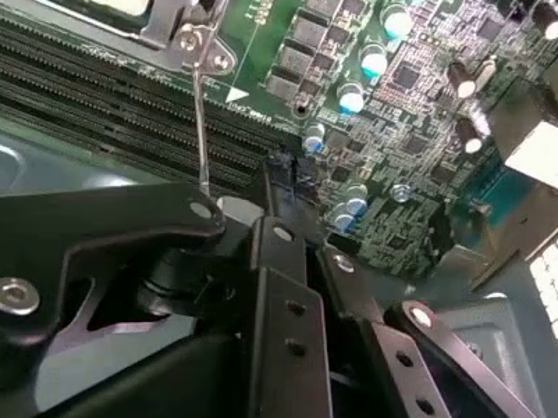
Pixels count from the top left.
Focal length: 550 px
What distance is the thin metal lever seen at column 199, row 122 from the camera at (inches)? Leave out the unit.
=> 7.6
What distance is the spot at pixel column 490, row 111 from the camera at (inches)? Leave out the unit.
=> 7.6
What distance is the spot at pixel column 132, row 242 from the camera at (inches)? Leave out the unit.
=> 3.7
